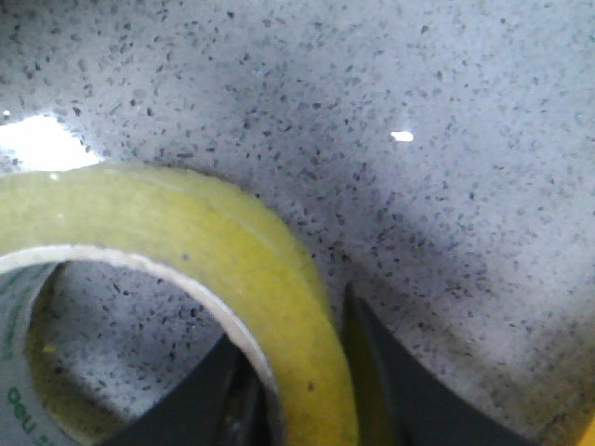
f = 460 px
### Please verify whether the lens is less than 34 centimetres from the spot at pixel (68, 271). Yes or no?
Yes

### Depth of the spot at pixel (207, 103) from the viewer in cm?
Approx. 15 centimetres

### 4 centimetres: is the spot at pixel (219, 248) farther than that from the camera? Yes or no?
Yes

